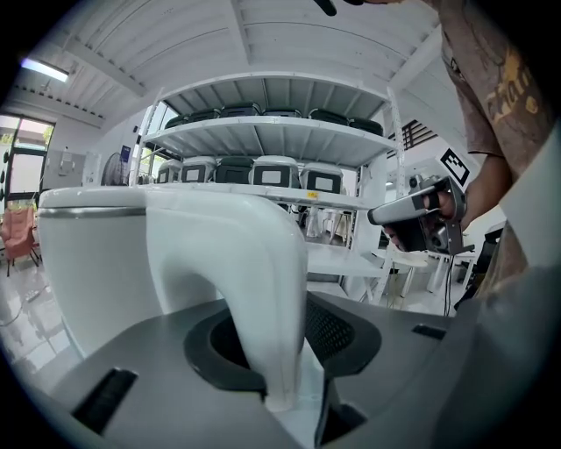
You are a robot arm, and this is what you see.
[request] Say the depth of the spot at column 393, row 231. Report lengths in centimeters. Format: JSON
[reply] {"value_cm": 18.2}
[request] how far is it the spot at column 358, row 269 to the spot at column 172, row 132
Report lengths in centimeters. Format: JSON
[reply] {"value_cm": 157.8}
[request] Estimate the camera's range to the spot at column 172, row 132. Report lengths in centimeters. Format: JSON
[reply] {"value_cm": 66.7}
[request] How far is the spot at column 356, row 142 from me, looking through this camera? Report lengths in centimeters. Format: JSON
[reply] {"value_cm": 73.1}
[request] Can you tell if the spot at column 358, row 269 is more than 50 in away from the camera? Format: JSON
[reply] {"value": false}
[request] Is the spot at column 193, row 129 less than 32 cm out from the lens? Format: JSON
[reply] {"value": false}
